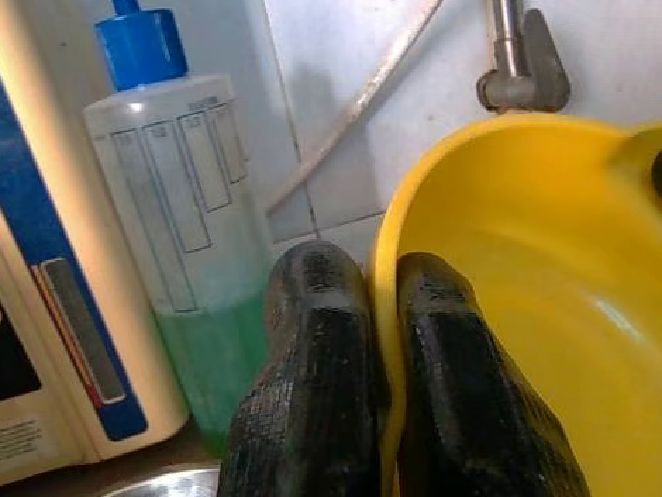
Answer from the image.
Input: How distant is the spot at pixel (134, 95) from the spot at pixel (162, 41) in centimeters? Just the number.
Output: 2.5
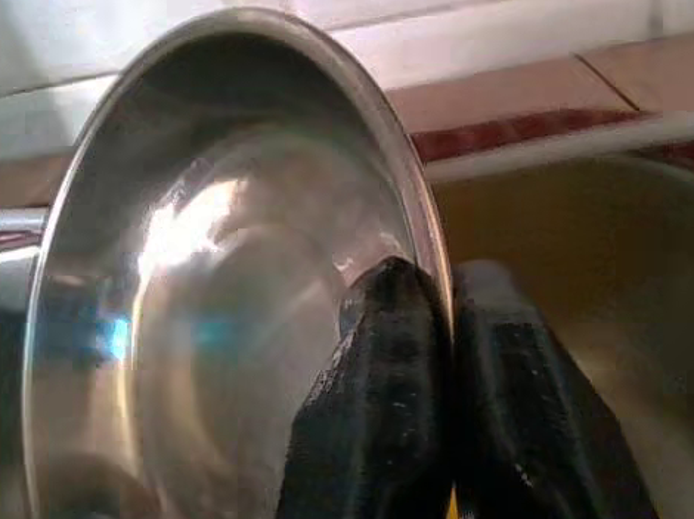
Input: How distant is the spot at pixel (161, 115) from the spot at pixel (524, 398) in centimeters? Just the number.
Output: 14.1
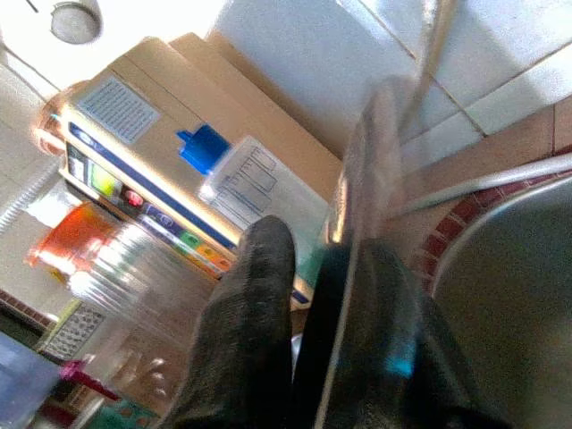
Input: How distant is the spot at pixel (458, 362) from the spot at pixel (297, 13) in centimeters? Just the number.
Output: 34.7
